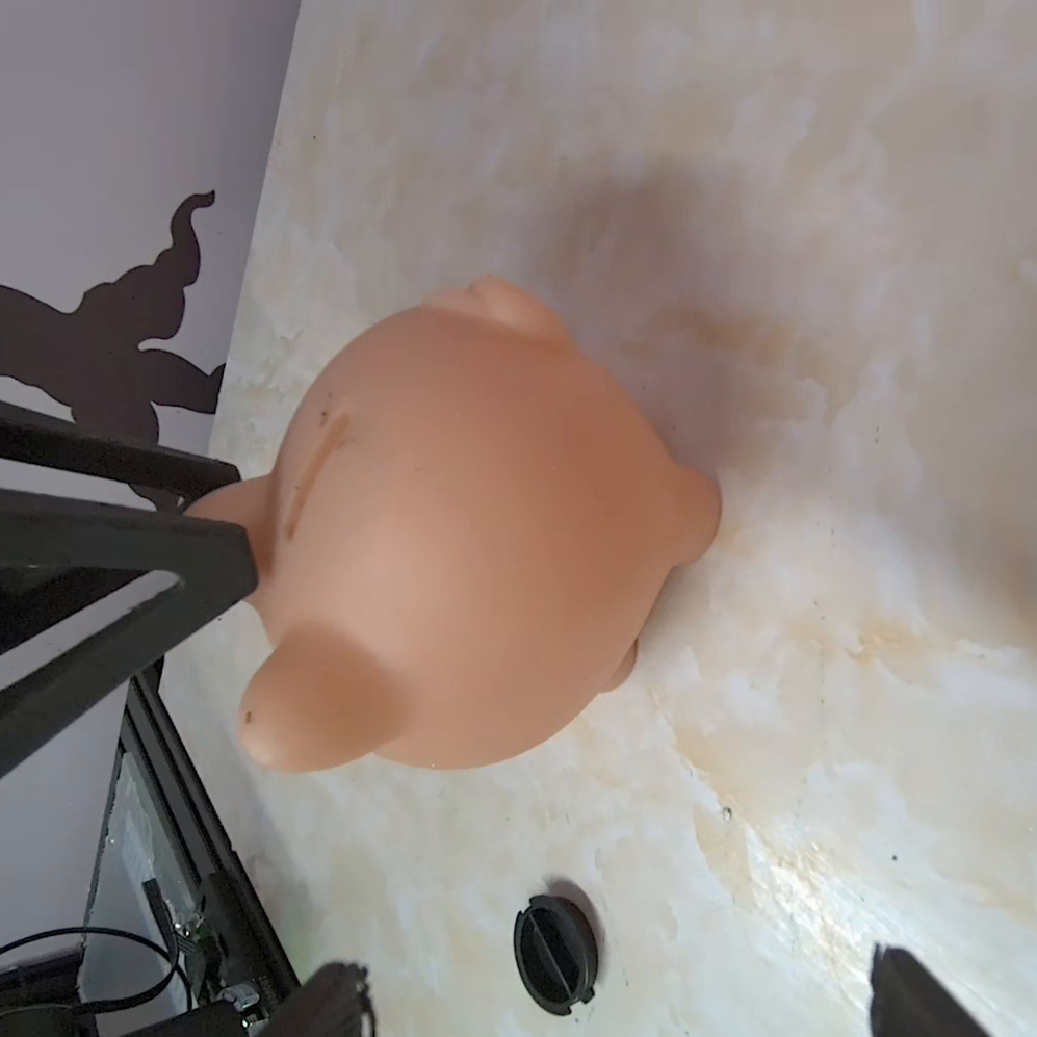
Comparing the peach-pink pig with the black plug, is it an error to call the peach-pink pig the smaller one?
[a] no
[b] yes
b

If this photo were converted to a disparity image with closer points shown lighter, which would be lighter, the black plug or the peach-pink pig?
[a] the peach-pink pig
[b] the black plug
a

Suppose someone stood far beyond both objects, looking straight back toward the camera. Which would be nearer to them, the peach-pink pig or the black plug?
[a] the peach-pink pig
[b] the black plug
b

